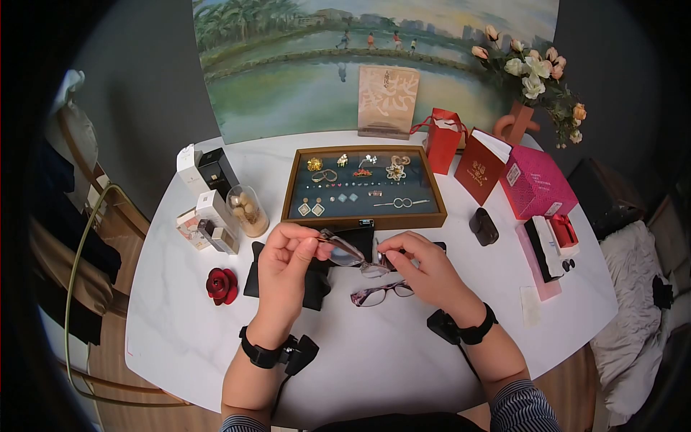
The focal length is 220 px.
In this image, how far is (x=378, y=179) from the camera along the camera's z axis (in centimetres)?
53.4

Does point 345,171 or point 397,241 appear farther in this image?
point 345,171

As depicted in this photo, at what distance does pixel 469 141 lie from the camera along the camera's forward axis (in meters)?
0.48

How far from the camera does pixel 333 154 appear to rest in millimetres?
571

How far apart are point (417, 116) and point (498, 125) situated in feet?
0.89

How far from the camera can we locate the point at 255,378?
0.712 ft

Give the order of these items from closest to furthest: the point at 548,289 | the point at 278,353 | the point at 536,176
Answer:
1. the point at 278,353
2. the point at 548,289
3. the point at 536,176

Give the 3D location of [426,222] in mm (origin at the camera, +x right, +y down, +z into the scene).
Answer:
(132, -13, 465)

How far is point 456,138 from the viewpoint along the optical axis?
1.568 feet

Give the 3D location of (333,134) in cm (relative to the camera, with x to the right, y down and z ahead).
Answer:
(-10.0, -30.6, 67.4)

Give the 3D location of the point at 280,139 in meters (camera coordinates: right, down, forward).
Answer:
(-0.278, -0.297, 0.655)

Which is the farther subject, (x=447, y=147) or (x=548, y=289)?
(x=447, y=147)

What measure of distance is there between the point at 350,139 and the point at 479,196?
1.324 feet

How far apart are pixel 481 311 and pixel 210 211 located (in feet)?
1.63

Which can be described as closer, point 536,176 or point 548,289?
point 548,289

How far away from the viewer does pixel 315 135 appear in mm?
668

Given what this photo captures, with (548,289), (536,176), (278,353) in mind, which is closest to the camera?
(278,353)

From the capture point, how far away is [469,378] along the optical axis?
0.31 metres

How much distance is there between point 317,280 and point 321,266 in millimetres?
26

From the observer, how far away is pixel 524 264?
0.43 m

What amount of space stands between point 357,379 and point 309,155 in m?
0.54

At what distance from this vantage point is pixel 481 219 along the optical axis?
45.0cm

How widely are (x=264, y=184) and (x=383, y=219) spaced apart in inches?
13.06
